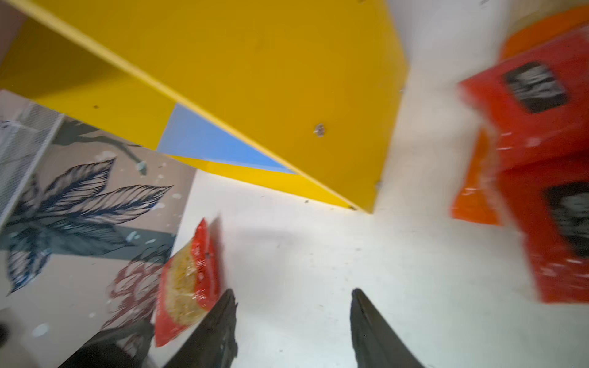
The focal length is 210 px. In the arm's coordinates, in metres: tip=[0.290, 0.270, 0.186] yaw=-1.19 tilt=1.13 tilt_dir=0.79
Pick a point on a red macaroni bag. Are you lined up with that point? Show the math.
Red macaroni bag: at (189, 292)
Spot straight below the gripper: (401, 300)
Error right in the picture: about -0.377 m
Error up in the picture: about 0.021 m
Picture right, in the arm's axes = (cos(yaw), sin(yaw)) = (cos(-1.19), sin(-1.19)) = (0.372, -0.928)
Picture up, in the arm's axes = (-sin(yaw), cos(yaw)) = (0.928, 0.372)
Move = error right * picture right + error up * picture up = -0.377 * (0.372, -0.928) + 0.021 * (0.928, 0.372) = (-0.121, 0.358) m
Goal = tip + move = (0.290, 0.270) + (-0.121, 0.358) = (0.169, 0.628) m
Length of the move = sqrt((-0.121)^2 + 0.358^2) = 0.378 m
Lined up (within 0.02 m)? 0.378 >= 0.02, so no
